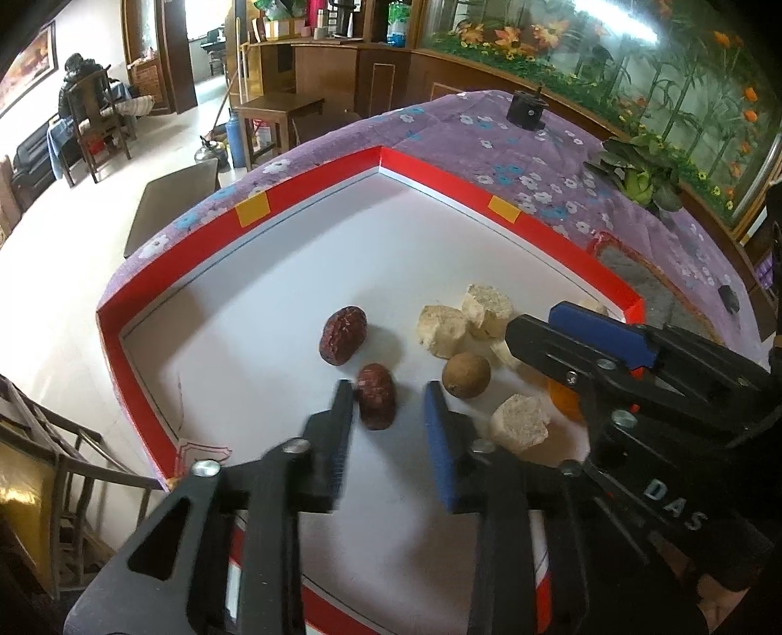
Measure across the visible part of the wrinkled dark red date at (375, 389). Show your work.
Actual size: about 2.8 cm
Endpoints: (374, 363), (377, 430)
Size in the image = sqrt((377 - 374)^2 + (430 - 363)^2) = 67 px
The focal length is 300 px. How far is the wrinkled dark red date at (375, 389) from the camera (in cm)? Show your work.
Distance from the camera = focal length * actual size / size in the image = 300 * 2.8 / 67 = 12.5 cm
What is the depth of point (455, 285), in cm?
18.1
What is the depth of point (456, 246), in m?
0.203
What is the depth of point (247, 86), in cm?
134.7
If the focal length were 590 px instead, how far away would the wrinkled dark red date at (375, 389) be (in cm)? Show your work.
Distance from the camera = focal length * actual size / size in the image = 590 * 2.8 / 67 = 24.7 cm
